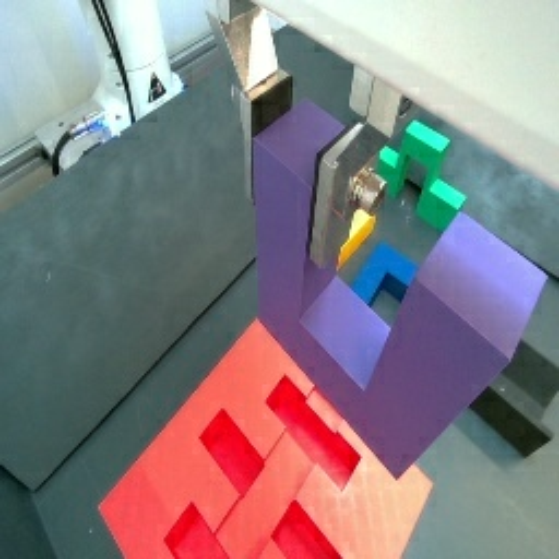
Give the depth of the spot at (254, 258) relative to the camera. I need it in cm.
53.9 cm.
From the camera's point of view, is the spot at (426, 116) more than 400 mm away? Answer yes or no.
Yes.
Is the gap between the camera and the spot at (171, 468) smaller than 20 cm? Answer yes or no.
No.
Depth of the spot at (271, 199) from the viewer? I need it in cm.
15.5 cm.
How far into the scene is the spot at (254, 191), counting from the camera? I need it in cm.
16.2 cm.
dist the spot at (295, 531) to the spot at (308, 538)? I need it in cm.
1.4 cm.
